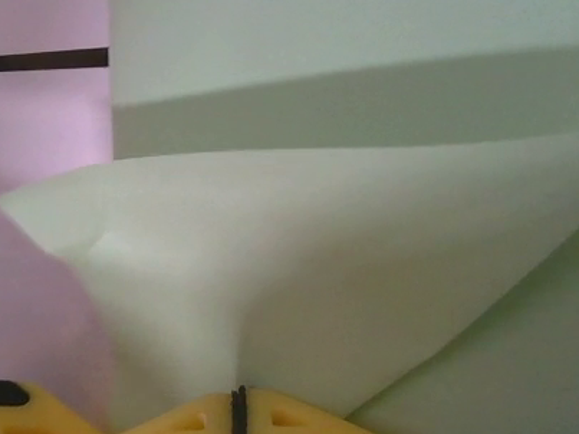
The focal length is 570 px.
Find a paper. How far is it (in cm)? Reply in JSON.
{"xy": [364, 209], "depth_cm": 7.8}
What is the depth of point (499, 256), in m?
0.07
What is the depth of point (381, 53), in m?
0.08
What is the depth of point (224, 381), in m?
0.10
